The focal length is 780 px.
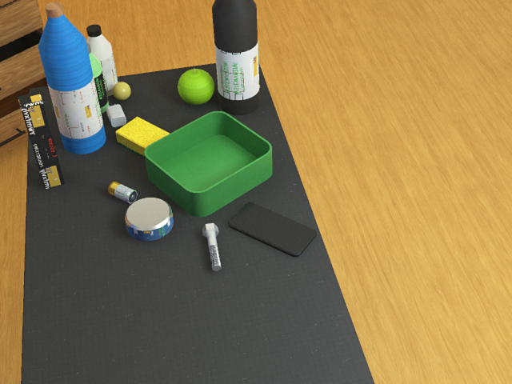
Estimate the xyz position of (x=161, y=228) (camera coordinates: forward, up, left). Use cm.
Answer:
(138.2, -6.4, 16.8)

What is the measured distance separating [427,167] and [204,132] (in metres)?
1.08

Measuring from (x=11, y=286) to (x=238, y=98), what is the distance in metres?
0.94

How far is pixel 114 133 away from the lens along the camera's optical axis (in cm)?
162.9

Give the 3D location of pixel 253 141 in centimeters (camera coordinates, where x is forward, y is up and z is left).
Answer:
(153.2, 10.0, 0.5)

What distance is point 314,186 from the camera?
2.41 meters

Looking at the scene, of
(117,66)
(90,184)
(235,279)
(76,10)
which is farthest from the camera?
(76,10)

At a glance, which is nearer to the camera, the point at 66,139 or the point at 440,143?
the point at 66,139

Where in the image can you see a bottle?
[71, 83]

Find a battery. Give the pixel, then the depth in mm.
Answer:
(122, 192), 1460 mm

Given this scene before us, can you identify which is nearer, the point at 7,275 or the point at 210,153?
the point at 210,153

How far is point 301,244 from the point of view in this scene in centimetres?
136.8

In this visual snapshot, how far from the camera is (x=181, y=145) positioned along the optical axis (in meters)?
1.56

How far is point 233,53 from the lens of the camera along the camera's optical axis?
1.55 m

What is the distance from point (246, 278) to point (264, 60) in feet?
5.66

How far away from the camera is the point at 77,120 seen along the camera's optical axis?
1524 mm

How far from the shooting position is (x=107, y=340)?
124.1cm

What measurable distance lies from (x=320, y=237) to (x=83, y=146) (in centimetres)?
52.3

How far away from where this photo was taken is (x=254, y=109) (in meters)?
1.67
